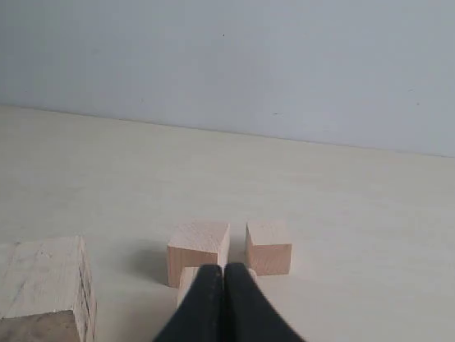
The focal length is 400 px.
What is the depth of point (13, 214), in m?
0.49
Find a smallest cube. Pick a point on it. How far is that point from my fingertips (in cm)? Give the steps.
Where the fingertips would meet: pixel (221, 295), depth ≈ 12.0 cm
Smallest cube: pixel (269, 246), depth ≈ 38.4 cm
Forward = object depth - fingertip depth = 38.4 - 12.0 = 26.4 cm
Right of the fingertips ≈ 4.9 cm
Down from the fingertips ≈ 2.8 cm
Distance = √(forward² + right² + down²) = √(26.4² + 4.9² + 2.8²) = 27.0 cm
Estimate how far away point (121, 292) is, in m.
0.38
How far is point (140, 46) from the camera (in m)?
0.69
